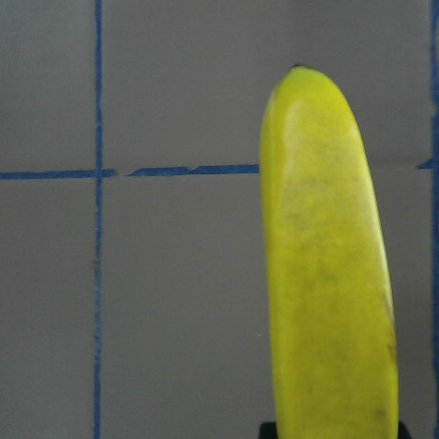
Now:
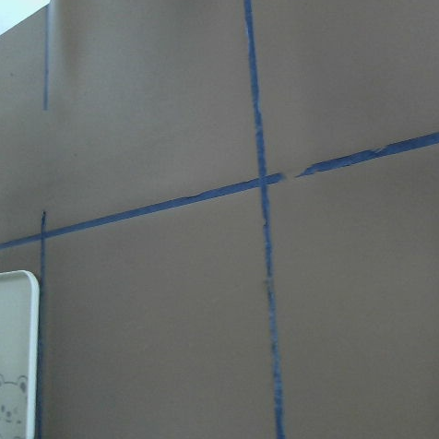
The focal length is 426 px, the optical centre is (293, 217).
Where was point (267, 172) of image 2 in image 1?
[103, 166]
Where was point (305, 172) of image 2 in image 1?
[134, 174]
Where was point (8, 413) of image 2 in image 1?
out of view
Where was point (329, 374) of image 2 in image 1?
[137, 341]
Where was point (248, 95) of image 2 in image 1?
[92, 89]
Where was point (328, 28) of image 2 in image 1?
[166, 45]
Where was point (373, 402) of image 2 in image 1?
[165, 365]
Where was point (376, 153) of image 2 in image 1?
[191, 170]
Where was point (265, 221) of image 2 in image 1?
[97, 210]
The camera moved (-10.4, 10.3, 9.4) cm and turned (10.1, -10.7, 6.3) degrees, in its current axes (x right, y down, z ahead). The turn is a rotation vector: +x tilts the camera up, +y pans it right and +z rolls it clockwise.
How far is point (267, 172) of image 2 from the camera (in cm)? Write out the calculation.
Match in image 1: (103, 166)
Lens distortion: small
With the camera's turn undone = (103, 166) rotated by (-10.1, 10.7, -6.3) degrees = (192, 258)
Disparity in y = 258 - 172 = 86 px
Pixels from centre = 258 - 217 = 41 px
Depth = (focal length × move down - pixels from centre × move ahead) / disparity = (426 × 10.3 - 41 × 9.4) / 86 = (4387.8 - 385.4) / 86 = 4002.4 / 86 = 46.5 cm
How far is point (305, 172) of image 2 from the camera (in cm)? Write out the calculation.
Match in image 1: (134, 174)
Lens distortion: small
With the camera's turn undone = (134, 174) rotated by (-10.1, 10.7, -6.3) degrees = (220, 262)
Disparity in y = 262 - 172 = 90 px
Pixels from centre = 262 - 217 = 45 px
Depth = (focal length × move down - pixels from centre × move ahead) / disparity = (426 × 10.3 - 45 × 9.4) / 90 = (4387.8 - 423) / 90 = 3964.8 / 90 = 44.1 cm
